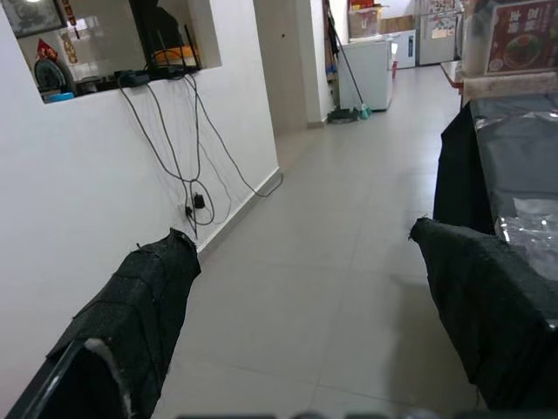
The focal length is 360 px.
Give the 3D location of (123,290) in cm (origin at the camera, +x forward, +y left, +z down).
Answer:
(7.2, 3.2, 1.7)

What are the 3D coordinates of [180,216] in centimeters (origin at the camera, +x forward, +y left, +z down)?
(141.5, 40.1, 3.9)

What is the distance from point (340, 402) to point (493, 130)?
729 mm

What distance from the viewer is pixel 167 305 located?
0.082m

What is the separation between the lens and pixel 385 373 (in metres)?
0.943

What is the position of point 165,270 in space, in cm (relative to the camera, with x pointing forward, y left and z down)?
(8.3, 2.7, 1.5)

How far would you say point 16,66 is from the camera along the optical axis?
82.1cm

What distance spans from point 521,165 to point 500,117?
27.3cm

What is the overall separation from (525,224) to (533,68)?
0.889 metres

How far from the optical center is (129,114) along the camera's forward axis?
1147mm

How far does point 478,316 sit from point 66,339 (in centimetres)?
8.1

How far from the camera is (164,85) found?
1.288 m

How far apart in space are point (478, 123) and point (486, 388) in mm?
684

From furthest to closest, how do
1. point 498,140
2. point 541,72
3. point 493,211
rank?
point 541,72 > point 498,140 > point 493,211

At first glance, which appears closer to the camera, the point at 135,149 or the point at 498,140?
the point at 498,140

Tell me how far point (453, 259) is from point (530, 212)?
35.4 centimetres

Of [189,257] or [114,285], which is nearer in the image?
[114,285]

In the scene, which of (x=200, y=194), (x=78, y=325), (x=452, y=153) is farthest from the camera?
(x=200, y=194)

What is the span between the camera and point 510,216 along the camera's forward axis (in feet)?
1.184

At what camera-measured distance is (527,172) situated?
44.2cm

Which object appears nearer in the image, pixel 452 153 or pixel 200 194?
pixel 452 153

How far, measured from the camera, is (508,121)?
24.10 inches

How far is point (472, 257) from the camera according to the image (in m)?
0.076
